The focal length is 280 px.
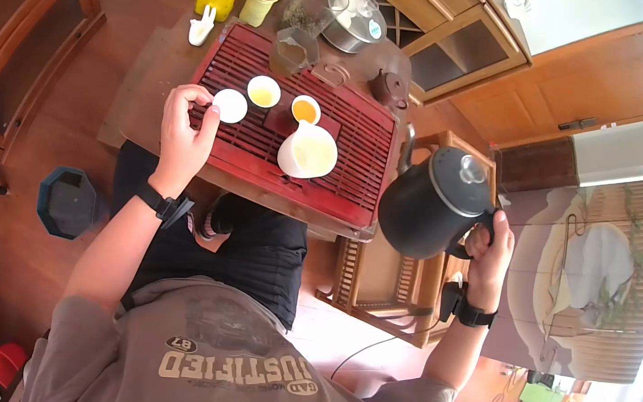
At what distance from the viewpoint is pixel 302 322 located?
1.255m

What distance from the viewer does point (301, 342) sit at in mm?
1217

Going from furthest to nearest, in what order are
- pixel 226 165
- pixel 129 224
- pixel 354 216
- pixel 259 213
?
pixel 259 213
pixel 354 216
pixel 226 165
pixel 129 224

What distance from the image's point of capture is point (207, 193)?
1169mm

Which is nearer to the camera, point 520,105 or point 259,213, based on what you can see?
point 259,213

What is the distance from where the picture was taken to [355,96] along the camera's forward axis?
1.798ft

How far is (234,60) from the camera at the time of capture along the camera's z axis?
423 mm

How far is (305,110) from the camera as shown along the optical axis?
0.439m

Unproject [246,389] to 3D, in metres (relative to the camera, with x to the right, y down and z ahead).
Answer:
(-0.075, 0.206, 0.240)

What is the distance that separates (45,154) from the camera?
0.730m

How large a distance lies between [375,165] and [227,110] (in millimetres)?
325

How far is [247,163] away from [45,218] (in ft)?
2.702

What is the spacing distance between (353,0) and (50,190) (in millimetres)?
1043

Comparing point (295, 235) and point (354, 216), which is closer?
point (354, 216)

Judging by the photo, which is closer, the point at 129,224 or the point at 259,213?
the point at 129,224

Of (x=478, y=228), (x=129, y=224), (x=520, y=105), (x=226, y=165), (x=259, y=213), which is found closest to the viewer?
(x=129, y=224)

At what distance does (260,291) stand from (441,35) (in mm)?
1262

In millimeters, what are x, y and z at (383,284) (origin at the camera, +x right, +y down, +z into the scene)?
(312, 411, 1308)

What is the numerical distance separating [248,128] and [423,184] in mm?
289

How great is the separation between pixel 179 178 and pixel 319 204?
249 millimetres

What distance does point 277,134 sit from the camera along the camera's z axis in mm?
461

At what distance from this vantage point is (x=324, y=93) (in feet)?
1.692

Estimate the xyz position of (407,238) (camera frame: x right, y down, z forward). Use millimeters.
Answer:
(134, 59, 412)
